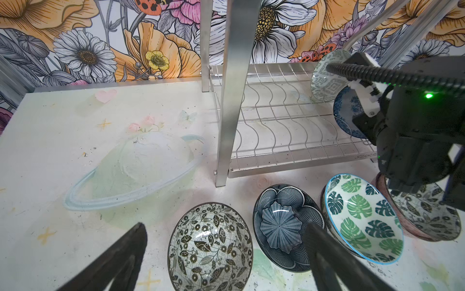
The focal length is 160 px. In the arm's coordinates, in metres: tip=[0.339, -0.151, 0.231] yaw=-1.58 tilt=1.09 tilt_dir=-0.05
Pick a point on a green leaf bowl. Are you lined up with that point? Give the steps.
Green leaf bowl: pixel (362, 214)
Spot straight below the gripper: (215, 255)
Gap right in the picture ≈ 0.262 m
Gap up in the picture ≈ 0.054 m
Picture right, in the arm's axes = (cos(yaw), sin(yaw)) = (cos(-1.58), sin(-1.58)) = (-0.009, -1.000)
Picture up, in the arm's axes = (-sin(yaw), cos(yaw)) = (1.000, -0.009)
Move = gap right · picture right + gap up · picture up = 0.262 · (-0.009, -1.000) + 0.054 · (1.000, -0.009) = (0.052, -0.262) m
New position = tip + move = (0.339, -0.151) + (0.052, -0.262) = (0.391, -0.413) m
Distance to move = √(0.052² + (-0.262)²) = 0.267 m
Lined up (within 0.02 m)? 0.267 ≥ 0.02, so no
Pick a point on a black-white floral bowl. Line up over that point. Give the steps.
Black-white floral bowl: pixel (210, 249)
Spot straight below the gripper: (215, 255)
Gap right in the picture ≈ -0.008 m
Gap up in the picture ≈ 0.007 m
Picture right, in the arm's axes = (cos(yaw), sin(yaw)) = (cos(-1.58), sin(-1.58)) = (-0.009, -1.000)
Picture up, in the arm's axes = (-sin(yaw), cos(yaw)) = (1.000, -0.009)
Move = gap right · picture right + gap up · picture up = -0.008 · (-0.009, -1.000) + 0.007 · (1.000, -0.009) = (0.007, 0.008) m
New position = tip + move = (0.339, -0.151) + (0.007, 0.008) = (0.346, -0.143) m
Distance to move = √(0.007² + 0.008²) = 0.011 m
Already lined up (within 0.02 m)? 0.011 < 0.02, so yes
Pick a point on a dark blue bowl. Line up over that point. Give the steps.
Dark blue bowl: pixel (284, 226)
Spot straight below the gripper: (215, 255)
Gap right in the picture ≈ 0.122 m
Gap up in the picture ≈ 0.038 m
Picture right, in the arm's axes = (cos(yaw), sin(yaw)) = (cos(-1.58), sin(-1.58)) = (-0.009, -1.000)
Picture up, in the arm's axes = (-sin(yaw), cos(yaw)) = (1.000, -0.009)
Move = gap right · picture right + gap up · picture up = 0.122 · (-0.009, -1.000) + 0.038 · (1.000, -0.009) = (0.037, -0.122) m
New position = tip + move = (0.339, -0.151) + (0.037, -0.122) = (0.376, -0.273) m
Distance to move = √(0.037² + (-0.122)²) = 0.127 m
Already lined up (within 0.02 m)? 0.127 ≥ 0.02, so no
